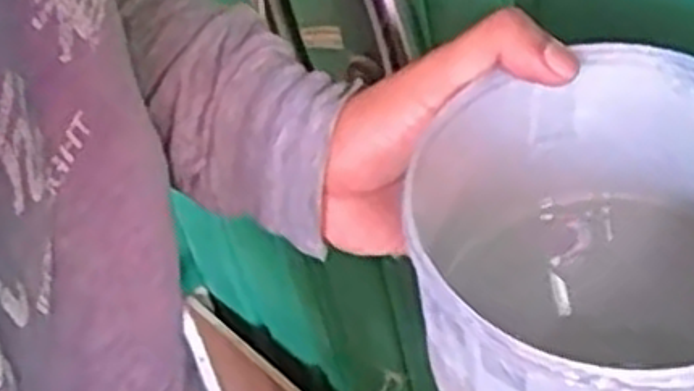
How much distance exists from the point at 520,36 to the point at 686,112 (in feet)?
0.236

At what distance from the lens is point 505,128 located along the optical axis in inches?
15.84

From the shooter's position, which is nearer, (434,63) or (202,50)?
(434,63)

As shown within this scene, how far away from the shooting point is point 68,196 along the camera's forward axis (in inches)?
13.42

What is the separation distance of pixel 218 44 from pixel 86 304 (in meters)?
0.124

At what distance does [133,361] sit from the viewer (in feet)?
1.238

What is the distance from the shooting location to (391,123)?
386 mm

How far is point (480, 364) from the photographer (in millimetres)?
329

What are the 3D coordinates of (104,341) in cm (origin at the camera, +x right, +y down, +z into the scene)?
(-8.5, 5.1, 36.4)

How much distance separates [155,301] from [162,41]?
111mm

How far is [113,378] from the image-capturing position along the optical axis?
0.369 metres

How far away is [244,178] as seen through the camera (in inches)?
16.79

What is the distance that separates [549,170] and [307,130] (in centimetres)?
10.0

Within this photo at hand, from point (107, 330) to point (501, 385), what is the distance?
0.457 ft

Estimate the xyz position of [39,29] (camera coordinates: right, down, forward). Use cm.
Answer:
(-9.1, -4.9, 31.6)

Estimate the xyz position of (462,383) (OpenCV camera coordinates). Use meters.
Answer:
(0.040, 0.065, 0.355)

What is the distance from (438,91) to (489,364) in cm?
10.7

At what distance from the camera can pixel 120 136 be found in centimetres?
35.6

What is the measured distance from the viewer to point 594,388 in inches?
11.77
